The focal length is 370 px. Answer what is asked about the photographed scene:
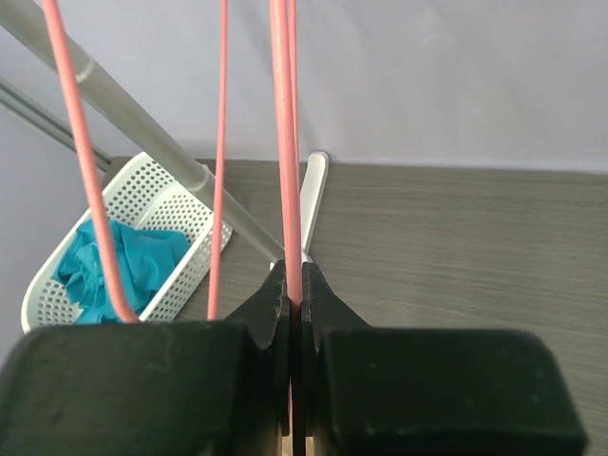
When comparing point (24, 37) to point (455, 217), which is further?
point (455, 217)

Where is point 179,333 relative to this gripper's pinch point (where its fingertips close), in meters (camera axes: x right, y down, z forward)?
(-0.009, -0.008, -0.114)

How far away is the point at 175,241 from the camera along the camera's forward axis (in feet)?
1.863

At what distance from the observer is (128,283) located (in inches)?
19.27

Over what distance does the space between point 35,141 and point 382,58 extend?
0.644 metres

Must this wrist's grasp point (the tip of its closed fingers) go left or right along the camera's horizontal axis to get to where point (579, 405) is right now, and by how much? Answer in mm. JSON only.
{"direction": "right", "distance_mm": 25}

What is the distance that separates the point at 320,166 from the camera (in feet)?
1.869

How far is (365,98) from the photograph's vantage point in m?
0.450

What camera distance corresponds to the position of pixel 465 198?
49.8 centimetres

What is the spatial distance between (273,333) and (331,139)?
19.33 inches

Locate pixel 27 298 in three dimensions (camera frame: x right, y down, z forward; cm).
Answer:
(-43.4, 11.1, 57.4)

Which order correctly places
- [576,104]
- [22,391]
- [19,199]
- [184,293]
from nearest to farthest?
1. [22,391]
2. [576,104]
3. [184,293]
4. [19,199]

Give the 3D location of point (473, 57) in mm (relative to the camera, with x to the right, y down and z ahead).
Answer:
(165, -167, 361)

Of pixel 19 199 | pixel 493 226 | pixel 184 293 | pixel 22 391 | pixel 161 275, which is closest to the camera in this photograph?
pixel 22 391

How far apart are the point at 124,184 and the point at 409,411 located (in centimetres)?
68.8

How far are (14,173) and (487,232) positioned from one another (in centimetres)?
77.3

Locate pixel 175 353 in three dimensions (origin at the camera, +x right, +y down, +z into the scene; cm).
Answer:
(-1.2, 1.1, 3.4)

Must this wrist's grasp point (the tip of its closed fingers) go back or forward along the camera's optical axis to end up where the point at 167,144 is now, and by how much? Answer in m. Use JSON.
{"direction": "forward", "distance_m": 0.123}

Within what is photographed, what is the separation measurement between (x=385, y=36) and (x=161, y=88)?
1.072ft

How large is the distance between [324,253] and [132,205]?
0.364 meters

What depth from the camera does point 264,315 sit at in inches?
3.60

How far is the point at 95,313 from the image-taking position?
0.489 metres

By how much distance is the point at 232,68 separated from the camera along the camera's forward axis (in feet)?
1.492

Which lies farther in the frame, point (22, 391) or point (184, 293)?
point (184, 293)

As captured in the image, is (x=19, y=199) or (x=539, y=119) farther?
(x=19, y=199)

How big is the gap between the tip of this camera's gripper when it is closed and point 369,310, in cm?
35.3

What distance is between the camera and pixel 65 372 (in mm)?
32
